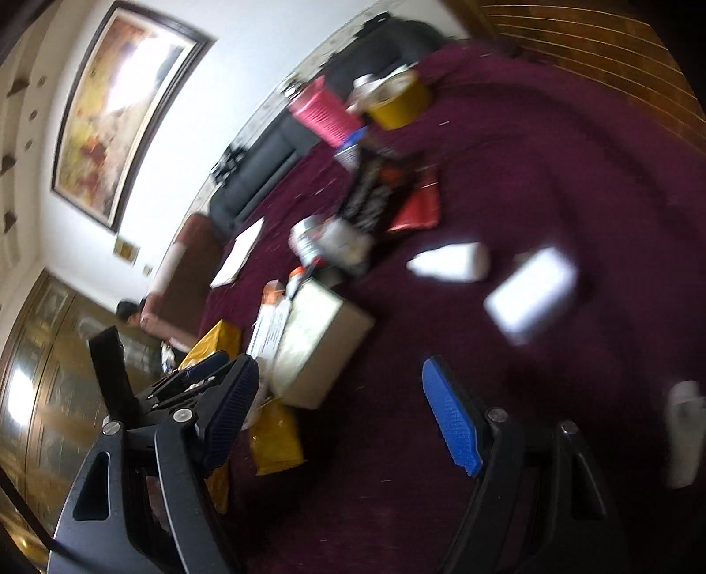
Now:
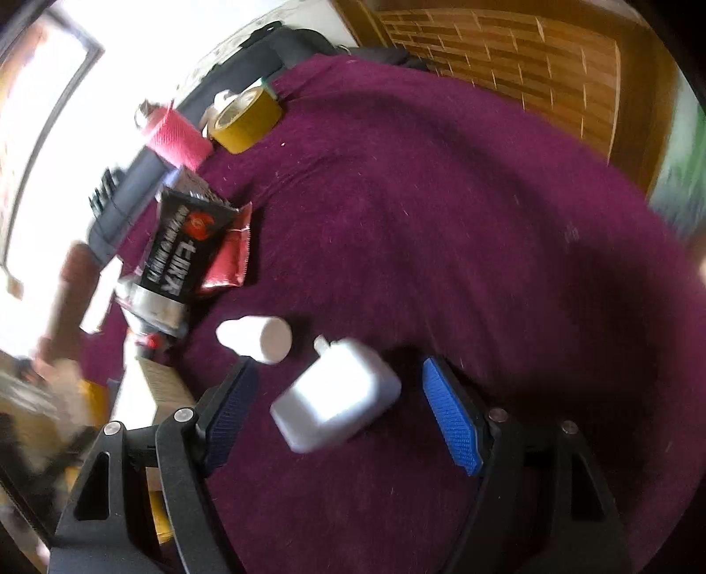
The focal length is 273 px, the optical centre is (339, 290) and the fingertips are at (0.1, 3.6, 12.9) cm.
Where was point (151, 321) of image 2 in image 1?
[336, 254]
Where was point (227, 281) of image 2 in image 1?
[417, 224]
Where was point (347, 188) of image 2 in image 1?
[517, 159]
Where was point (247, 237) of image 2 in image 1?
[434, 191]
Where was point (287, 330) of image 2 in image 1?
[488, 255]
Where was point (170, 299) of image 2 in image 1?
[362, 233]
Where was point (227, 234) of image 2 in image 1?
[411, 189]
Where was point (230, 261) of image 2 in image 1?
[417, 209]
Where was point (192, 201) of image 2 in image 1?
[384, 154]
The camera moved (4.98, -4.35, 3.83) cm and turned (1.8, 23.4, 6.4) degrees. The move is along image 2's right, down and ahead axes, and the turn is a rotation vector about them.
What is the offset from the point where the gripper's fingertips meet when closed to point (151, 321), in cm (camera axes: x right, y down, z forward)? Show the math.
In image 1: (336, 254)
Lens distortion: too large to triangulate
Estimated depth ≈ 17.2 cm
Right of the camera ≈ -14.5 cm
Down from the camera ≈ 2.4 cm
Offset = (right, down, depth) − fingertips = (-14.5, 2.4, 17.2) − (0.1, 3.6, 12.9) = (-14.6, -1.2, 4.3) cm
Between the fingers? no
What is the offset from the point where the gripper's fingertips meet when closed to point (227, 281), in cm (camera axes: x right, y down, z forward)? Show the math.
In image 1: (417, 224)
Lens distortion: too large to triangulate
Estimated depth ≈ 18.8 cm
Right of the camera ≈ -8.2 cm
Down from the camera ≈ -0.7 cm
Offset = (right, down, depth) − fingertips = (-8.2, -0.7, 18.8) − (0.1, 3.6, 12.9) = (-8.3, -4.3, 5.9) cm
Between the fingers? no
